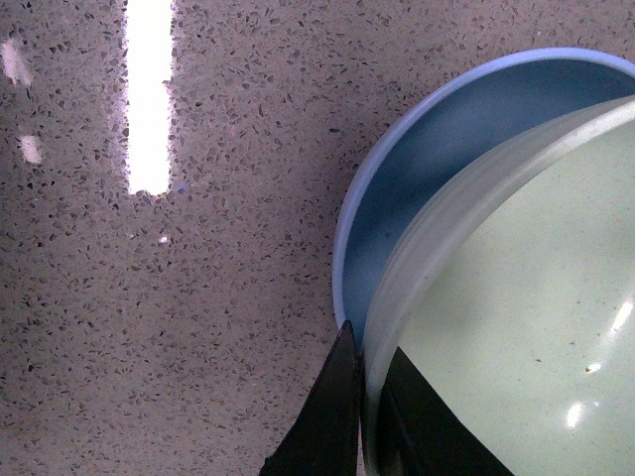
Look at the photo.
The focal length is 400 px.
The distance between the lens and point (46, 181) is 14.5 centimetres.
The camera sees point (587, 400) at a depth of 13.9 centimetres.
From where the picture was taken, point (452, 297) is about 12.4 centimetres away.
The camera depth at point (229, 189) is 15.6 centimetres.
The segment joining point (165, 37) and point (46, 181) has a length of 6.9 centimetres.
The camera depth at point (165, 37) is 13.9 centimetres.
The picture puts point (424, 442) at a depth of 6.4 centimetres.
